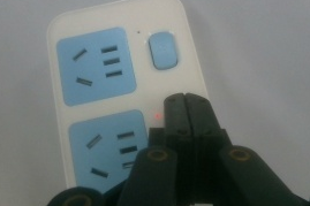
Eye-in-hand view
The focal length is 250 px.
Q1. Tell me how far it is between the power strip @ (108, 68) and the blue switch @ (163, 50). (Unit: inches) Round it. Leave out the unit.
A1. 1

